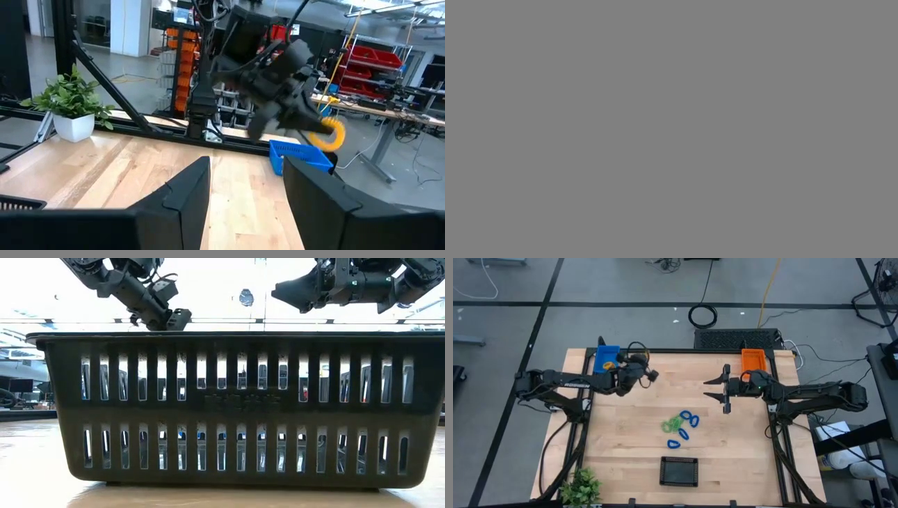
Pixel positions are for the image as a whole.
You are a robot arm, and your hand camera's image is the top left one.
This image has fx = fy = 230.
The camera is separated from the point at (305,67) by 354 mm.
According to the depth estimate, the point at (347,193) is 66 mm from the camera.
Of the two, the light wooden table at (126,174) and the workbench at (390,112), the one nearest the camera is the light wooden table.
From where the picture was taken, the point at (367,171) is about 2632 mm away.
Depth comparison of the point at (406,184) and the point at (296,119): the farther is the point at (406,184).
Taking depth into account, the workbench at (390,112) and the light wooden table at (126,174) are 2639 mm apart.
